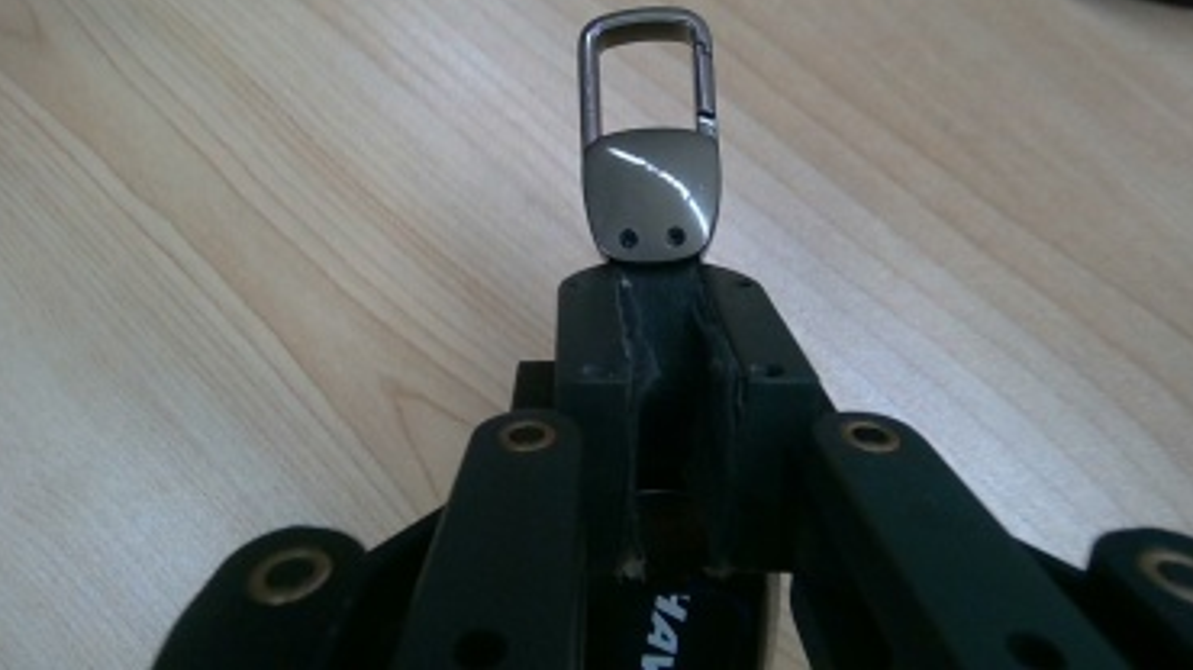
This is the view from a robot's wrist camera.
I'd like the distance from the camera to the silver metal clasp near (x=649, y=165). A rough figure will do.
Roughly 8 cm.

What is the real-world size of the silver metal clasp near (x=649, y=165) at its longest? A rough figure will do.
Roughly 3 cm.

